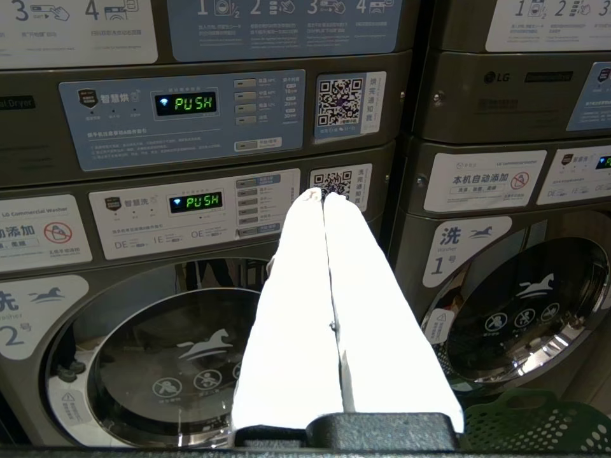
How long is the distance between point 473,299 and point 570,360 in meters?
0.491

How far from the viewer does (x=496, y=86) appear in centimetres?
60.3

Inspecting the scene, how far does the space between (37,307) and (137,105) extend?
13.07 inches

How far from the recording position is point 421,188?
0.695 m

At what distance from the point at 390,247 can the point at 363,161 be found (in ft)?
0.719

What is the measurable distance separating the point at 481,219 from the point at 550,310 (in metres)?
0.410

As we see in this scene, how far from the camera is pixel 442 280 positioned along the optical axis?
80.4 centimetres

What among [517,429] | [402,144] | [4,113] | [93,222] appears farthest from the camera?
[517,429]

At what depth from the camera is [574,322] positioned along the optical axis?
1.033 metres

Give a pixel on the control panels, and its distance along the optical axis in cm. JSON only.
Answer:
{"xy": [181, 121], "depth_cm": 49.3}

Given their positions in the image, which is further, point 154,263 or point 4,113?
point 154,263

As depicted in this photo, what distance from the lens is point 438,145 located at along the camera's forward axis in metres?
0.652

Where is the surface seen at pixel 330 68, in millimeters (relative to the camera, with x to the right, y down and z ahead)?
(32, -204, 530)

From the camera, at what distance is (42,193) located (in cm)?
48.5

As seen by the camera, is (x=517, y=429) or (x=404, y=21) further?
(x=517, y=429)

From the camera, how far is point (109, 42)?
0.426 meters

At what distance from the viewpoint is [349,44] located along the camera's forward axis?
0.523 meters

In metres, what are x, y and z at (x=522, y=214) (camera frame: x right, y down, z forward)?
(0.385, -0.025, 0.756)
